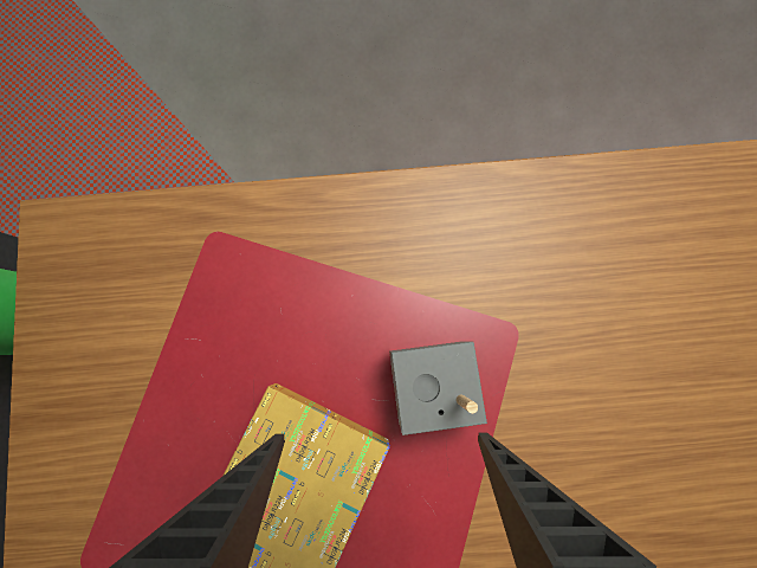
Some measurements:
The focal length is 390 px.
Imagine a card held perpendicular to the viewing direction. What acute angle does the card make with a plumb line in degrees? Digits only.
82

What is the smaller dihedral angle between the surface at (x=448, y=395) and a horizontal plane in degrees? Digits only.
0

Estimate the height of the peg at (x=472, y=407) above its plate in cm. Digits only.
4

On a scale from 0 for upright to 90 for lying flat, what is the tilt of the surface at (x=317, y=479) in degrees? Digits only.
90

